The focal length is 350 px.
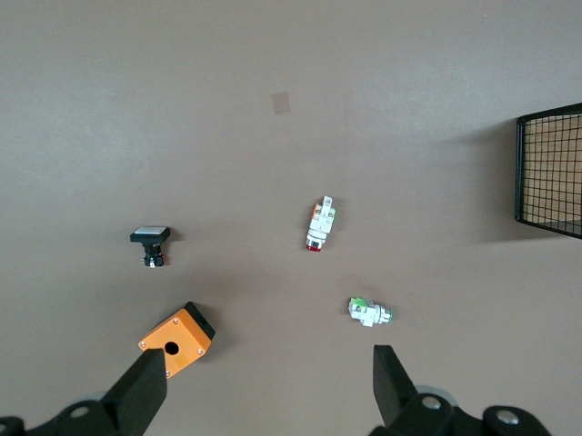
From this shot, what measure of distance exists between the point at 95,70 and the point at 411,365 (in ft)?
2.228

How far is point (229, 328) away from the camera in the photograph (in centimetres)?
58.5

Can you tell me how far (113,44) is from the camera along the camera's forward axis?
0.509 m

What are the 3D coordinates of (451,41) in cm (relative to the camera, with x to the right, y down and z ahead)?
(22.3, -25.6, 49.5)

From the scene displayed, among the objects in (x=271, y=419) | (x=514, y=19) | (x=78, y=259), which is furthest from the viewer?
(x=271, y=419)

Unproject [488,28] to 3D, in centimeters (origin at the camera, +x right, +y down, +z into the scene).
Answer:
(27.4, -27.2, 49.1)

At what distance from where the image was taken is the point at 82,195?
0.551m

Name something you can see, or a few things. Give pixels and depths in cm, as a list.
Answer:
- orange box [177, 338]: 52.0 cm

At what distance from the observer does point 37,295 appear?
58.4 cm

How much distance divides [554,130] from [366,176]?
0.273 meters

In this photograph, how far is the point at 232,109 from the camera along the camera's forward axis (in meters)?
0.521

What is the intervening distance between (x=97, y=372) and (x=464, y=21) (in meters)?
0.804

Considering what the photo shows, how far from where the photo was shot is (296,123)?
52.2 centimetres

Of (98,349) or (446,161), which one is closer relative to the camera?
(446,161)

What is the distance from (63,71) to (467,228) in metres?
0.655

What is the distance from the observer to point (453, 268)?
1.821 feet

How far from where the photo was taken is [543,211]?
523mm

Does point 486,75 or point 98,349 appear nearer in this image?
point 486,75
